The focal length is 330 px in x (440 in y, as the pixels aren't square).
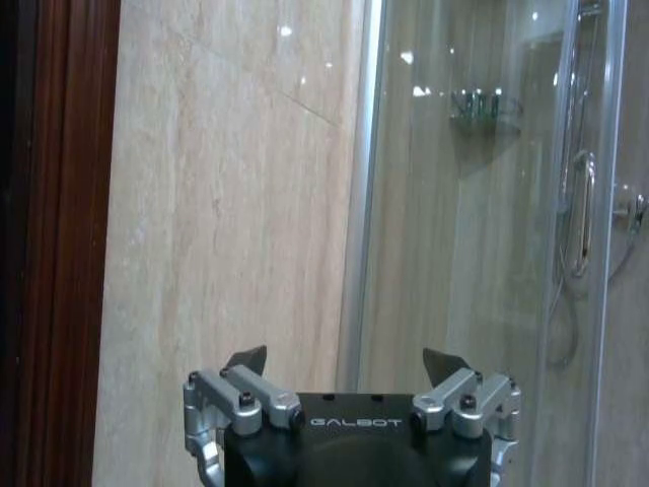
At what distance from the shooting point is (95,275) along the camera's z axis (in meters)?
0.36

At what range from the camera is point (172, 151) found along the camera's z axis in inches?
17.12

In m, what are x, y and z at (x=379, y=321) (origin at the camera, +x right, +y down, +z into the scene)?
(0.115, 0.120, 0.730)

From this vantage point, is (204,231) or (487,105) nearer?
(204,231)

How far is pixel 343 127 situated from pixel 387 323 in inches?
13.22

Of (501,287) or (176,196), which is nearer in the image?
(176,196)

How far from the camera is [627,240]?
3.558 ft

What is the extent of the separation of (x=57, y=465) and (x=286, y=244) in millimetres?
381

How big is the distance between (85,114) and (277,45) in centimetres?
31.7

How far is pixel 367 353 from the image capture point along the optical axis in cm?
74.2

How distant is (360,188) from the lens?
0.75 meters

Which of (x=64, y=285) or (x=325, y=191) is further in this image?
(x=325, y=191)

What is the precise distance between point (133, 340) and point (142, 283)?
2.12 inches

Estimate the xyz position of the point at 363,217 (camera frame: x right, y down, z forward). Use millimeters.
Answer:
(81, -52, 745)

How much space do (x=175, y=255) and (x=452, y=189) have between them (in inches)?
20.15

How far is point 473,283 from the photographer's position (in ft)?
2.05

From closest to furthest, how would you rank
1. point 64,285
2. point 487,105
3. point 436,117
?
point 64,285 < point 487,105 < point 436,117

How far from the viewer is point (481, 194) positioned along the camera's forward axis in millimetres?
628

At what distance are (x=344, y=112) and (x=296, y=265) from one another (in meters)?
0.28

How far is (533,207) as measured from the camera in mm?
577

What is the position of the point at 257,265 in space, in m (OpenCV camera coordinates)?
(-0.120, 0.021, 0.561)

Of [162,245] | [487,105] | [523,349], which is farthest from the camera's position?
[487,105]

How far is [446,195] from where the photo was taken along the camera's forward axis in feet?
2.18
